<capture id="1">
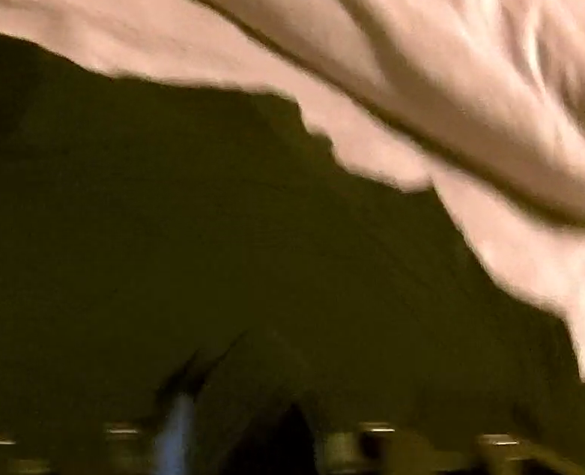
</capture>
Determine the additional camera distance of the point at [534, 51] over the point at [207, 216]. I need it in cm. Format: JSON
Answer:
{"value_cm": 26.0}
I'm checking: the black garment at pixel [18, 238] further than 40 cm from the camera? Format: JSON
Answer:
{"value": false}
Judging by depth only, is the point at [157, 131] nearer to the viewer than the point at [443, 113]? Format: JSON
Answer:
{"value": true}
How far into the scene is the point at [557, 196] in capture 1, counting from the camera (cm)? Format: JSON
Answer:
{"value_cm": 54.8}
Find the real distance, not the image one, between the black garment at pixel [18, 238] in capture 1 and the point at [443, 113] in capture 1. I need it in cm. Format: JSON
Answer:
{"value_cm": 36.1}
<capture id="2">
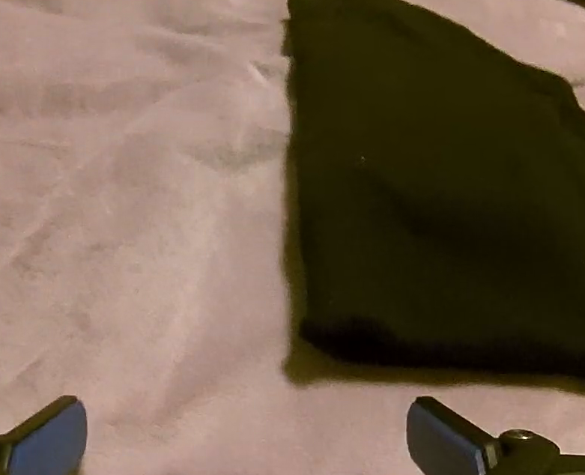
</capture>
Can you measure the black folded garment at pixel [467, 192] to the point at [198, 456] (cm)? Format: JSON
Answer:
{"value_cm": 15.2}
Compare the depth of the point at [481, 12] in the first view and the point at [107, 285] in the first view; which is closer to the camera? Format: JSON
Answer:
{"value": "point at [107, 285] in the first view"}
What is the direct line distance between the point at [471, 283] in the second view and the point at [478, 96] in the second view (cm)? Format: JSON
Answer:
{"value_cm": 13.8}
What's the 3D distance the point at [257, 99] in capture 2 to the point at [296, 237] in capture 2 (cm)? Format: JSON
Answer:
{"value_cm": 9.2}
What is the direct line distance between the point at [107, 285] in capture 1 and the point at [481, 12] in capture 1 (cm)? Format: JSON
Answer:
{"value_cm": 44.1}
